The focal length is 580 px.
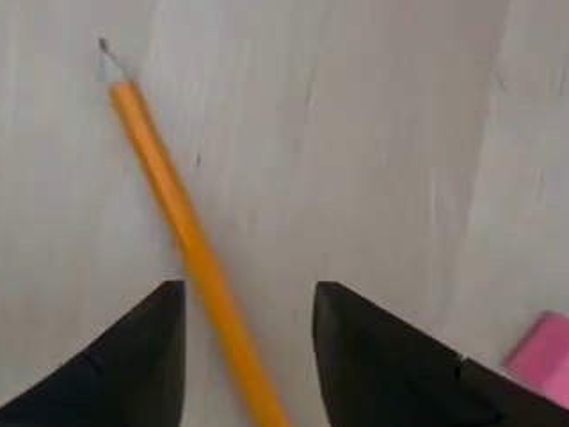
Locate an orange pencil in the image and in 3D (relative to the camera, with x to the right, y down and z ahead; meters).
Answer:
[191, 251], at (-0.024, 0.010, 0.148)

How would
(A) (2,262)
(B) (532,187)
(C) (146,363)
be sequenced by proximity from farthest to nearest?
(B) (532,187), (A) (2,262), (C) (146,363)

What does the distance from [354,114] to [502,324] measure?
0.218ft

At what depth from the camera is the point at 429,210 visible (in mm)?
161

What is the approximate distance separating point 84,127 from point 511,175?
0.12 meters

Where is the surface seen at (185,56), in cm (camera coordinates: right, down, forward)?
(-2.7, -4.3, 15.6)

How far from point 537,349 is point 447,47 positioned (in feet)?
0.27

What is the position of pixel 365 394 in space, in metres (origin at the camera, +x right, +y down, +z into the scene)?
(0.011, 0.025, 0.082)

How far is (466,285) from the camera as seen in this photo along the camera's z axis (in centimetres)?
16.1

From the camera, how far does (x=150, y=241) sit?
15.0cm

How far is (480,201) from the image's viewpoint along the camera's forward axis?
0.16m

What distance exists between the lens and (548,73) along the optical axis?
169 millimetres

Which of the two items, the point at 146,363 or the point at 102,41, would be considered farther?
the point at 102,41

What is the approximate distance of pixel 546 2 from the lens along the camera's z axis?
0.561 feet

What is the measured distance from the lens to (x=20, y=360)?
0.468ft

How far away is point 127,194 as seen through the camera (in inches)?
5.92

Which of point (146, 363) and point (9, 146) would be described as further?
point (9, 146)

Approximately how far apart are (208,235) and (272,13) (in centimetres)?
6.4
